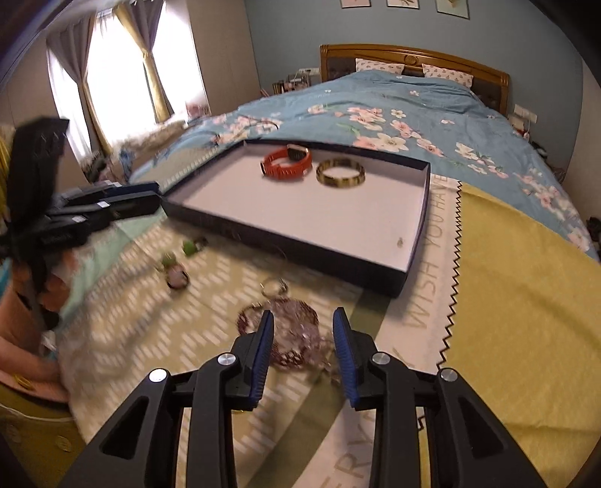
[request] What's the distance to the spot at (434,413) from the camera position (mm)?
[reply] Somewhere near 58mm.
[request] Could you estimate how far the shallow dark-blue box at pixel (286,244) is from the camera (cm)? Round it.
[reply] Somewhere near 18cm.
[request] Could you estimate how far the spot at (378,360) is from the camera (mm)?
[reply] Approximately 76mm.
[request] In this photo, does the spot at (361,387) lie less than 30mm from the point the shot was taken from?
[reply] no
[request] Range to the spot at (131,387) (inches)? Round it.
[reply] I'd say 5in.
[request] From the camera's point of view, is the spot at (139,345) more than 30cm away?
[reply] no
